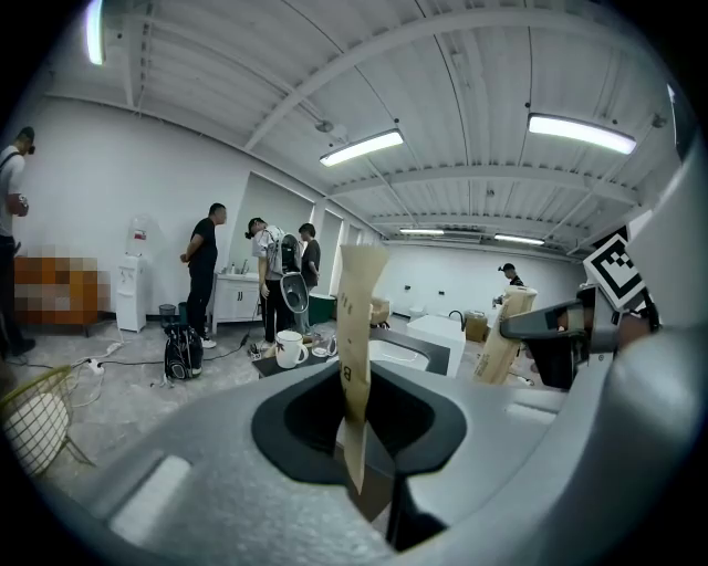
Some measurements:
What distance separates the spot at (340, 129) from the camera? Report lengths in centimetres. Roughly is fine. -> 146
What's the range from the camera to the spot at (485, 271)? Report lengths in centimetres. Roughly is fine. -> 399
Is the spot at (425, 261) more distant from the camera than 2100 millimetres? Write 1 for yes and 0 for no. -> 1
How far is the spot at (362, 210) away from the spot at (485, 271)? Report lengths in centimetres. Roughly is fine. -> 389
